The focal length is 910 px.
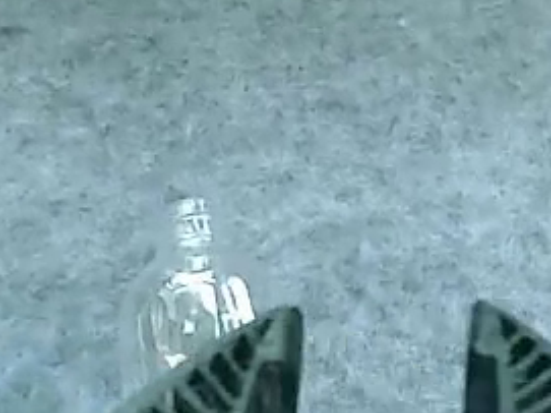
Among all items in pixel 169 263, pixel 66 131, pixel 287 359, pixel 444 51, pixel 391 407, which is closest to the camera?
pixel 287 359

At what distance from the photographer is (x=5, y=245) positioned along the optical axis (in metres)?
0.26

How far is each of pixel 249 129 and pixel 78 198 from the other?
56mm

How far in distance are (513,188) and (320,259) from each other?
6.8cm

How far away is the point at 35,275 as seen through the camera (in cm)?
25.9

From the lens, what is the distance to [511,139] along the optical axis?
295 mm

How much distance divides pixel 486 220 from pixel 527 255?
0.02m

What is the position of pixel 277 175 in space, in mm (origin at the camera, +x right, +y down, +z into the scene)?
(1, -9, 281)

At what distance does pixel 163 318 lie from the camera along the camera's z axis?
0.25m

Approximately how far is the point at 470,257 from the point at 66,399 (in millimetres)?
118

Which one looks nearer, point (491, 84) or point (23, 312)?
point (23, 312)

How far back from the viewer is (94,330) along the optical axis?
0.25 meters

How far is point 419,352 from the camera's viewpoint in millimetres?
251

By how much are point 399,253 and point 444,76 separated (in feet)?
0.24

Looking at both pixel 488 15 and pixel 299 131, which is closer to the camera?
pixel 299 131

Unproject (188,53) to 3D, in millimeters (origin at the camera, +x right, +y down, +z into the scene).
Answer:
(-29, -51, 307)

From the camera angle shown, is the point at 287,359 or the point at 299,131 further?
the point at 299,131

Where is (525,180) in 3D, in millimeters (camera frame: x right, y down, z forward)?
(80, -8, 286)

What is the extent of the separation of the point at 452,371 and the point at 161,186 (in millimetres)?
101

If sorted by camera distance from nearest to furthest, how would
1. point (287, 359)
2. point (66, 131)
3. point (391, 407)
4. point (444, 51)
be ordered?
point (287, 359) < point (391, 407) < point (66, 131) < point (444, 51)

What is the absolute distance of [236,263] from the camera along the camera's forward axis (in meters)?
0.26

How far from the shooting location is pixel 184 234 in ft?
0.88

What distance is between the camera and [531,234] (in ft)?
0.90
